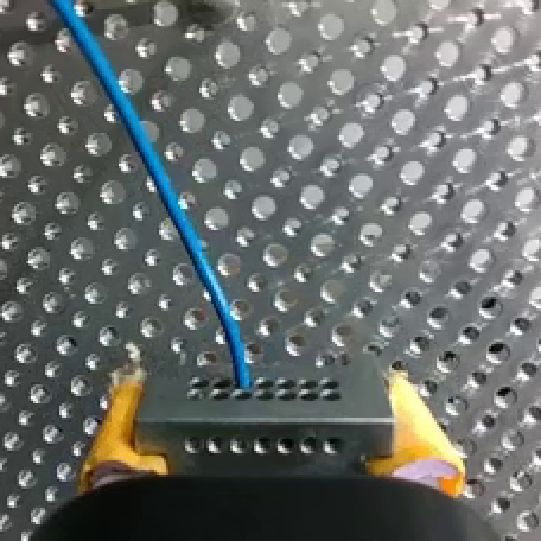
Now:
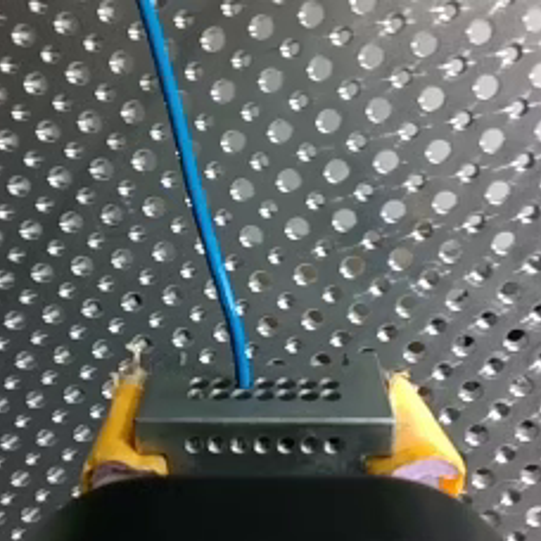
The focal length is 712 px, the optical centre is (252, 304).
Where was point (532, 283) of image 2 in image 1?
[511, 299]
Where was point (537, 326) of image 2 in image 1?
[517, 340]
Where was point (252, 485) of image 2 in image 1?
on the gripper
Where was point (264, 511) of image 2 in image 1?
on the gripper
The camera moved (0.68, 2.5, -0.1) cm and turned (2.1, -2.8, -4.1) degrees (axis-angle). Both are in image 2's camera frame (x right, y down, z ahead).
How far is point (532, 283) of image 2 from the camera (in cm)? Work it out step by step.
Match in image 1: (511, 299)
Lens distortion: small
With the camera's turn undone = (511, 299) rotated by (-2.1, 2.8, 4.1) degrees = (550, 345)
Shift in y = 345 - 283 = 62 px
Pixels from centre = 345 - 304 = 41 px
Depth = (focal length · move down - pixels from centre · move ahead) / shift = (712 · 2.5 - 41 · (-0.1)) / 62 = (1780 - (-4.1)) / 62 = 1784.1 / 62 = 28.8 cm
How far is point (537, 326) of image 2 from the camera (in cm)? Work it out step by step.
Match in image 1: (517, 340)
Lens distortion: small
With the camera's turn undone = (517, 340) rotated by (-2.1, 2.8, 4.1) degrees = (554, 388)
Shift in y = 388 - 326 = 62 px
Pixels from centre = 388 - 304 = 84 px
Depth = (focal length · move down - pixels from centre · move ahead) / shift = (712 · 2.5 - 84 · (-0.1)) / 62 = (1780 - (-8.4)) / 62 = 1788.4 / 62 = 28.8 cm
